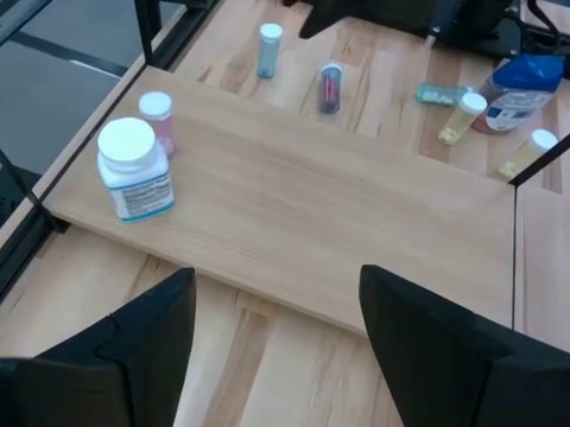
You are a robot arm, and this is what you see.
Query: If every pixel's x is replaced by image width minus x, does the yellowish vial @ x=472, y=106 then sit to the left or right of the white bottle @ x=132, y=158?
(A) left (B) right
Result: A
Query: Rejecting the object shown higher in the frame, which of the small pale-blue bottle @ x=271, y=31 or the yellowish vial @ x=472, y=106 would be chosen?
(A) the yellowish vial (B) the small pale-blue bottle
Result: A
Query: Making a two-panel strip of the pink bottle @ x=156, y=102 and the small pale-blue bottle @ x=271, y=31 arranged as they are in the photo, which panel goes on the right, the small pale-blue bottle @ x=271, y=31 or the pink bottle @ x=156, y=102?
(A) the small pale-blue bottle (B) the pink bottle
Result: A
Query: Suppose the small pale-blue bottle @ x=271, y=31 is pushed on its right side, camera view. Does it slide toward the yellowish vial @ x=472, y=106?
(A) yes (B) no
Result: B
